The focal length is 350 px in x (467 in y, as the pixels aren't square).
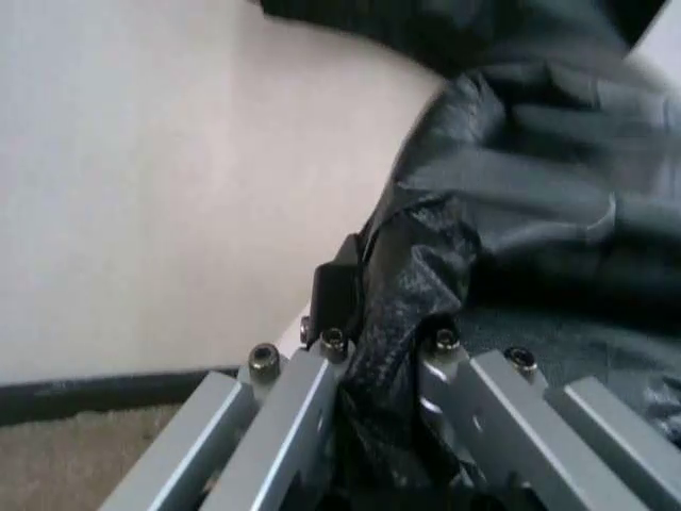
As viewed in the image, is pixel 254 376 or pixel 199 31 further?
pixel 199 31

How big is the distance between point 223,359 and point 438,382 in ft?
1.349

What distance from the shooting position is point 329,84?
0.293 meters

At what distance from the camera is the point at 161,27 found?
0.772ft

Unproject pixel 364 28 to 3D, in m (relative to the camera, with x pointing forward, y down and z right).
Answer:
(0.261, -0.132, 0.020)

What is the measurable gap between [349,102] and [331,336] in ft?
0.789

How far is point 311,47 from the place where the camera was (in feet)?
0.895

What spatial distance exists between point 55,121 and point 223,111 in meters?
0.118

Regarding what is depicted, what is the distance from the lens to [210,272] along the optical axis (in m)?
0.368

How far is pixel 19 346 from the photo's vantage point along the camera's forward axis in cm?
34.7

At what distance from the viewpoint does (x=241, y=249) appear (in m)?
0.363

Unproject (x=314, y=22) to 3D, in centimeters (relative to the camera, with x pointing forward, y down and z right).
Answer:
(24.0, -12.4, -1.6)

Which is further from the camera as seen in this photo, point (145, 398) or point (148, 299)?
point (145, 398)

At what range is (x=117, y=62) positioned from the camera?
0.785ft

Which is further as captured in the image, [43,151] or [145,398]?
[145,398]

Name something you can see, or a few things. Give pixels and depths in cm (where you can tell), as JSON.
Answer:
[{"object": "pale wall", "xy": [160, 182], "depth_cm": 29.7}, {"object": "glossy black bag", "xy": [532, 202]}]

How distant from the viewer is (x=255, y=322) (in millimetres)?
432

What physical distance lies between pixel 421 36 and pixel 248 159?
167 millimetres
